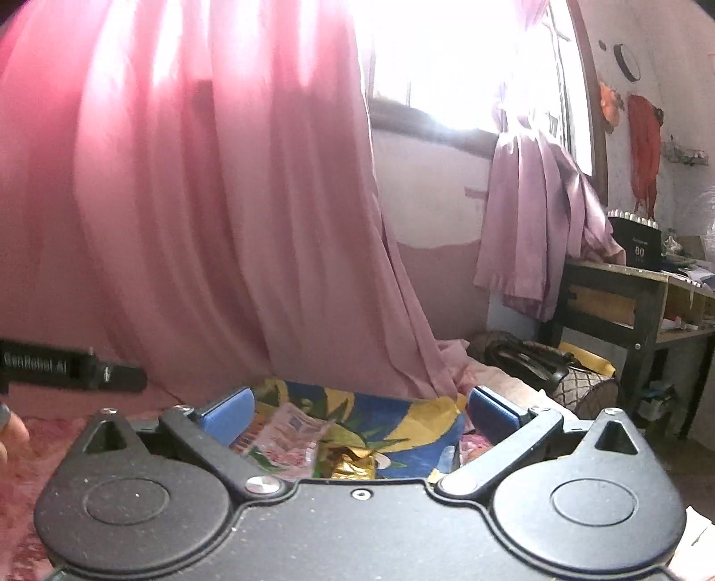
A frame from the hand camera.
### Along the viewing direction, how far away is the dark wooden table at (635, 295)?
22.0 inches.

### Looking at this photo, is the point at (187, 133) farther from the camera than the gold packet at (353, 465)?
Yes.

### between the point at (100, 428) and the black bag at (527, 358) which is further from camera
The black bag at (527, 358).

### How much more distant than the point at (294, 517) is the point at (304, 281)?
21.7 inches.

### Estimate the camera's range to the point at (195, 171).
19.8 inches.

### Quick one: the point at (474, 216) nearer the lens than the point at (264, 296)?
No.

